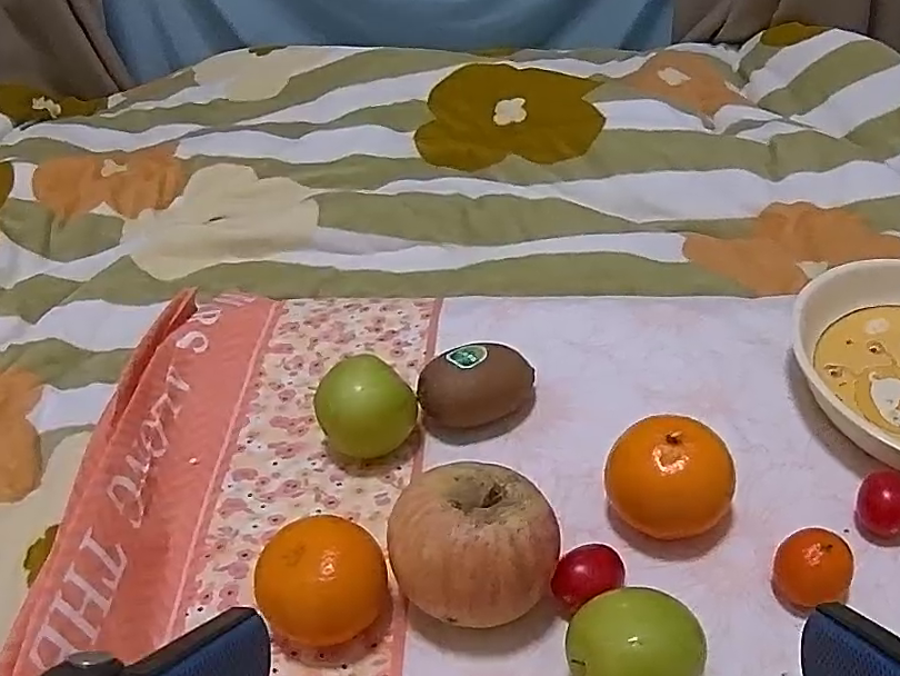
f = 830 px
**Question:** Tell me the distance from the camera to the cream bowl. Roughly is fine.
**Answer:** Approx. 20 inches

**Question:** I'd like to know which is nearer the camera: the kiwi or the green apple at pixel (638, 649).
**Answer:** The green apple

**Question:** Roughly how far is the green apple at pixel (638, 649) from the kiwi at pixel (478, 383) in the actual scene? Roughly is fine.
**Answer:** Approx. 7 inches

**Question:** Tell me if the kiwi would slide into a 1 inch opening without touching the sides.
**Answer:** No

